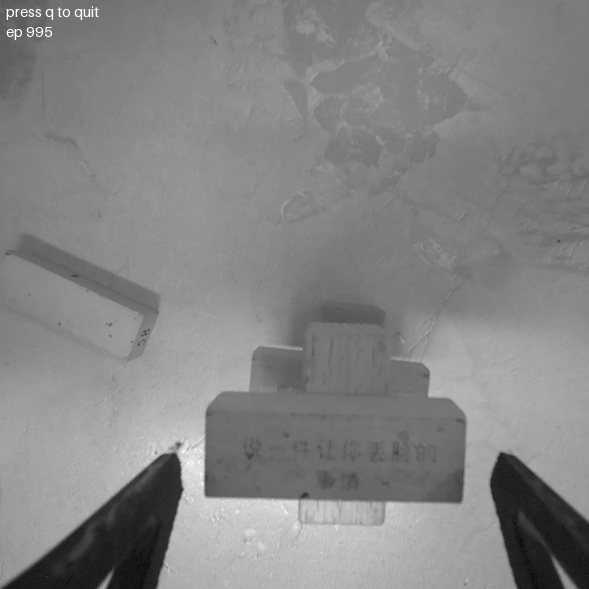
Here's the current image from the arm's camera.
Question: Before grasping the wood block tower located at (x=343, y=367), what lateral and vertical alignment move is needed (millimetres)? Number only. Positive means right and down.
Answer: (+3, -17)

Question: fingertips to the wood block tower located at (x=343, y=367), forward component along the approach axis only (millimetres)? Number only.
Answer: 25

